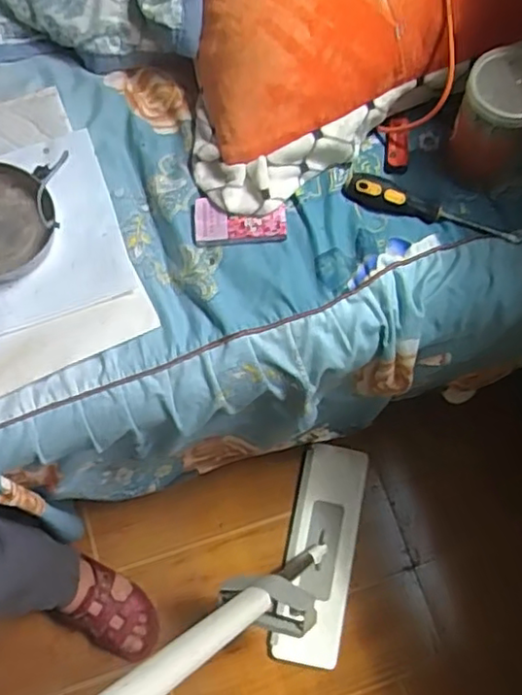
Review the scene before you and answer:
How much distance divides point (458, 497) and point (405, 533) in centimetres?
11.1

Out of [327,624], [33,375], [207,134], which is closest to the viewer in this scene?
[33,375]

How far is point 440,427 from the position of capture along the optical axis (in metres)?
1.09

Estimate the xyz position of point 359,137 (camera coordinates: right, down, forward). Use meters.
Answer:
(0.111, -0.237, 0.727)

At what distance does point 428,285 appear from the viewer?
69.0cm

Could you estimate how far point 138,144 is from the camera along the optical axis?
0.78 meters

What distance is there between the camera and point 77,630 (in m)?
1.02

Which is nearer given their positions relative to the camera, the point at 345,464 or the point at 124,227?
the point at 124,227

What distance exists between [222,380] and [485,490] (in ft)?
2.01

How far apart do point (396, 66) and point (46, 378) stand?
493 mm

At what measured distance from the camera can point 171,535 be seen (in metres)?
1.11

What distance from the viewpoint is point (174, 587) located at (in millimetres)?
1092

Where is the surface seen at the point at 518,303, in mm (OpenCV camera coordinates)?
(287, -49, 707)

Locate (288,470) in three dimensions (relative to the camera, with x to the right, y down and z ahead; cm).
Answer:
(4.8, 21.7, 112.8)

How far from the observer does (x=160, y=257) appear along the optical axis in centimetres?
73.1

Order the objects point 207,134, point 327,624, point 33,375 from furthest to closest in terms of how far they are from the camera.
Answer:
1. point 327,624
2. point 207,134
3. point 33,375

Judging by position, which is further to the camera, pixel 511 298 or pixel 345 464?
pixel 345 464

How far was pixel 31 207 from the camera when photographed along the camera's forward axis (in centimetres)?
72.8

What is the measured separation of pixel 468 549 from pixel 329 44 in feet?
2.72

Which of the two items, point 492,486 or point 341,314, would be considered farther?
point 492,486

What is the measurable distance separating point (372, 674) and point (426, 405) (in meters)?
0.46

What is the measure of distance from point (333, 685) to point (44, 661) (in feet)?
1.55

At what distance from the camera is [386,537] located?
1111 millimetres
